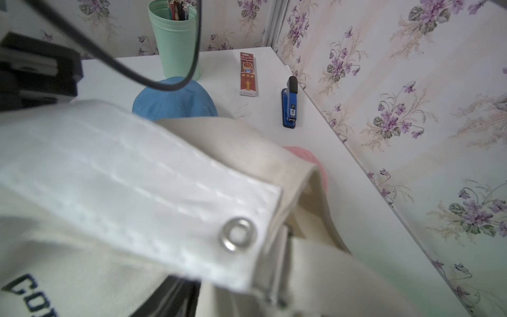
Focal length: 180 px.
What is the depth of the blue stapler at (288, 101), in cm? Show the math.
Physical span ~ 15.1 cm
Opposite edges: (287, 127), (290, 76)
Span in the image = sqrt((290 - 287)**2 + (127 - 76)**2) = 51 px
Distance from the camera = focal length * physical span / span in the image = 180 * 15.1 / 51 = 53.3 cm
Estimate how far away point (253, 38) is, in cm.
71.9
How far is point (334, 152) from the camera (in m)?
0.508
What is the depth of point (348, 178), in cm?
47.4
